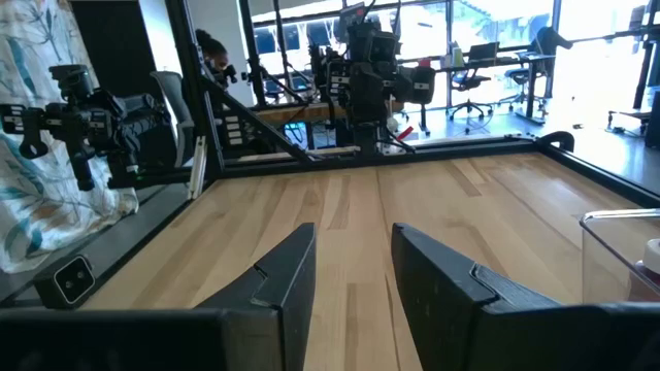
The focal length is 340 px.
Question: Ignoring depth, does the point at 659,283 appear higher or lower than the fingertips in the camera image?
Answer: lower

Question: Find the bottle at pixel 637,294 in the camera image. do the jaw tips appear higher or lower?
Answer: higher

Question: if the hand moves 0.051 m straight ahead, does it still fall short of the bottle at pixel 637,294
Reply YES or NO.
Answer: YES

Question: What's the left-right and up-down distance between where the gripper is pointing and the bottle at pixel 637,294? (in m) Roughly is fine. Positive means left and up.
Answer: -0.20, -0.10

